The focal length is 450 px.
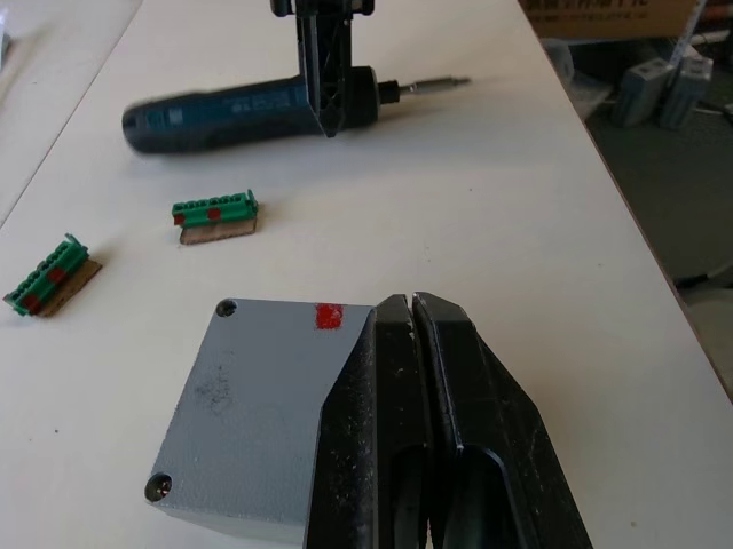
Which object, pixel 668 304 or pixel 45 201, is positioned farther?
pixel 45 201

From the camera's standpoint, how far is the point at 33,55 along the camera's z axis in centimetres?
40.5

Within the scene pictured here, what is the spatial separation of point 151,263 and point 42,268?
55 mm

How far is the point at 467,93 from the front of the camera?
0.315 meters

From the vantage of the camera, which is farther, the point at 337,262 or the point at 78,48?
the point at 78,48

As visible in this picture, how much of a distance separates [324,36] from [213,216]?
4.51 inches

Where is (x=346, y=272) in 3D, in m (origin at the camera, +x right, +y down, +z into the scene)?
(-0.010, 0.000, 0.233)

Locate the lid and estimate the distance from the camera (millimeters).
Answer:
[258,395], 142 millimeters

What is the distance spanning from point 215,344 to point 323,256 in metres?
0.097

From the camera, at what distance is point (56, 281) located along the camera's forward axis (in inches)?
9.51

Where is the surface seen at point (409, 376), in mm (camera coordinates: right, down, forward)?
(6, 15, 66)

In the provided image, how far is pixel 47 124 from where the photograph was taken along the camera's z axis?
33.7 cm

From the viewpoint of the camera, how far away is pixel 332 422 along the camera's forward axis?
62 mm

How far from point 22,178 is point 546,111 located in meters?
0.355

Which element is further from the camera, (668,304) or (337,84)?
(337,84)

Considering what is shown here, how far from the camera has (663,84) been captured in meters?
1.143

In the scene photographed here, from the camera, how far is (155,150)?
292 mm

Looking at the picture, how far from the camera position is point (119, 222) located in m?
0.277
